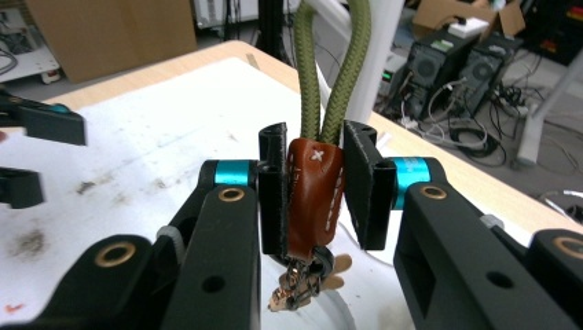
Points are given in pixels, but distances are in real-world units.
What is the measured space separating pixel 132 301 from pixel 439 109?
5.492 feet

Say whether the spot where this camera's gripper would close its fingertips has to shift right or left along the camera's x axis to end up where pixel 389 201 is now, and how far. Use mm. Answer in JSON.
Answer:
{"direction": "right", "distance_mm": 19}

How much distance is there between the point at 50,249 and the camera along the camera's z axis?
0.814ft

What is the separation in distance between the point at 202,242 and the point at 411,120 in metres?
1.54

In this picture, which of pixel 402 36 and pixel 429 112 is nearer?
pixel 429 112

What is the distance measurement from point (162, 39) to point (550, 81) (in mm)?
2324

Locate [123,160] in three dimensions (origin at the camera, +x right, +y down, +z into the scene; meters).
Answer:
(-0.183, -0.005, 0.324)

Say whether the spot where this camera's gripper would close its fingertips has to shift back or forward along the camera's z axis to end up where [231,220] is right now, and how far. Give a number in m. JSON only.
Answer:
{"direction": "back", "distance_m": 0.049}

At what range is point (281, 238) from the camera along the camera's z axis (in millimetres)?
94

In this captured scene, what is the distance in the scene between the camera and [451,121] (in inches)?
57.38

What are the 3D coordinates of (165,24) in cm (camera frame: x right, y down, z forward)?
(-72.2, -80.9, 170.9)

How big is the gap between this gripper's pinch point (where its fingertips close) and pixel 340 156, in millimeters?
14

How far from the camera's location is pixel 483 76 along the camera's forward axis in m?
1.36

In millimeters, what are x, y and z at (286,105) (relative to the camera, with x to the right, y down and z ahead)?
(-6, -82, 412)

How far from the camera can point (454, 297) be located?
52mm

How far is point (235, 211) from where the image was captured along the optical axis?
0.219ft

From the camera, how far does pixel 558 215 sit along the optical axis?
0.31m

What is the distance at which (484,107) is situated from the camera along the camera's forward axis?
1571 mm

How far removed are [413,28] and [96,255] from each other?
245.6 cm

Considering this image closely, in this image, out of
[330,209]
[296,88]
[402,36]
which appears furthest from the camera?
[402,36]

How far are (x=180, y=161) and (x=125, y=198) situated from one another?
0.216ft

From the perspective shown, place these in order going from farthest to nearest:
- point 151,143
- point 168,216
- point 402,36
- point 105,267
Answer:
point 402,36, point 151,143, point 168,216, point 105,267

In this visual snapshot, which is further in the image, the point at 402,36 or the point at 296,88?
the point at 402,36

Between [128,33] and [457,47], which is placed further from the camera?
[128,33]

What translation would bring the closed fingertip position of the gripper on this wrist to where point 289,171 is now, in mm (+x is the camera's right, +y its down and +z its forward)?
(-9, -4, -5)

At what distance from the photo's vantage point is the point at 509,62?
135.5cm

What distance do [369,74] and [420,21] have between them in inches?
90.68
